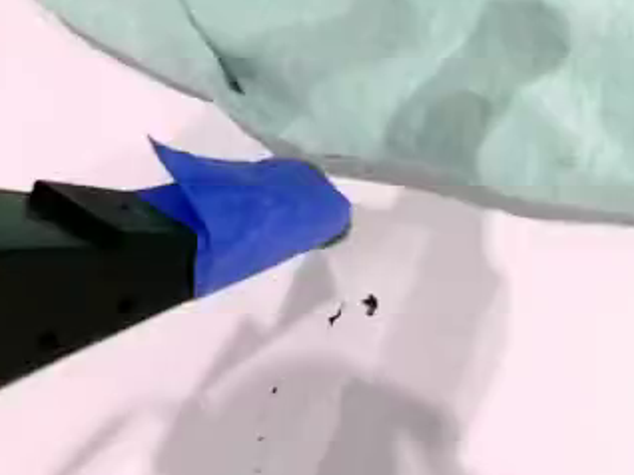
Determine whether the point at (294,448) is positioned at a distance of less than 9 cm from the camera.
Answer:
No
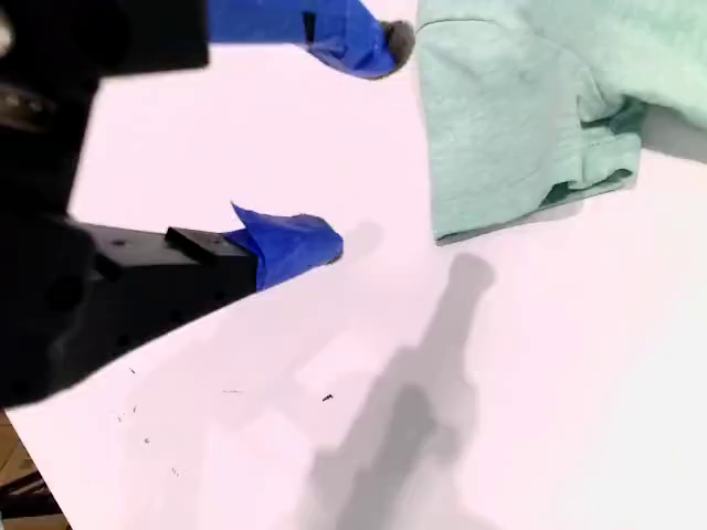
Determine whether the point at (293,407) is positioned at a distance of less than 35 cm from the camera.
Answer:
Yes
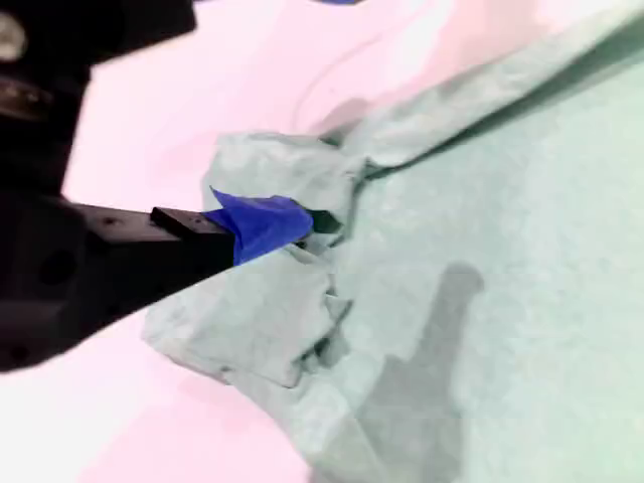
Determine whether the point at (565,203) is positioned at a distance of less than 7 cm from the camera.
Answer:
No
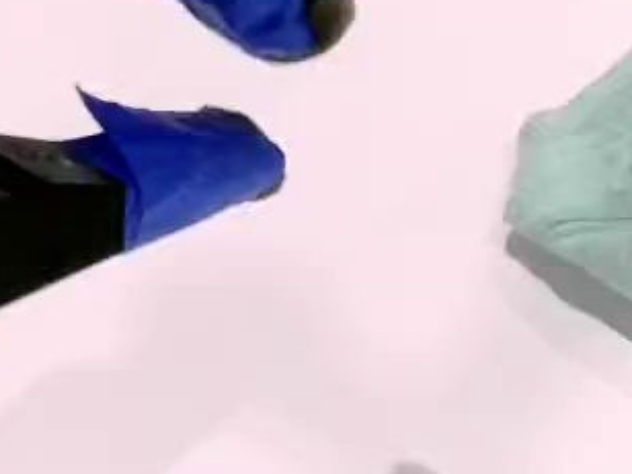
Determine whether the point at (46,44) is positioned at a distance of less than 70 cm from the camera.
Answer:
Yes
